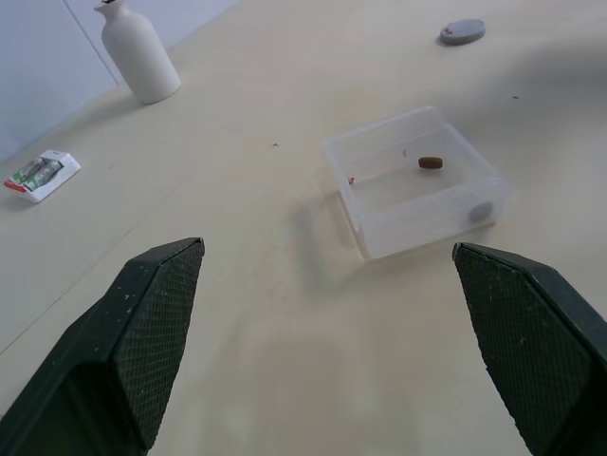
Find the distance between point (333, 314) and the camera.
1. 4.5 centimeters
2. 21.5 centimeters
3. 9.9 centimeters
4. 2.1 centimeters
Answer: 2
Find the distance between point (140, 76) and the camera.
1. 30.7 centimeters
2. 96.5 centimeters
3. 54.4 centimeters
4. 17.3 centimeters
Answer: 3
Find the distance between point (254, 410) and the camera.
1. 18.7 centimeters
2. 67.3 centimeters
3. 9.8 centimeters
4. 35.5 centimeters
Answer: 1
Find the distance between point (205, 21) and the camera.
1. 161.6 centimeters
2. 76.0 centimeters
Answer: 2
Find the distance between point (321, 244) and the camera.
1. 25.9 centimeters
2. 106.9 centimeters
3. 52.6 centimeters
Answer: 1
Find the distance between point (427, 222) and the camera.
1. 24.1 centimeters
2. 6.0 centimeters
3. 12.0 centimeters
4. 3.0 centimeters
Answer: 1
What depth does the camera see point (453, 186) at?
1. 7.8 centimeters
2. 4.3 centimeters
3. 14.2 centimeters
4. 25.8 centimeters
Answer: 4
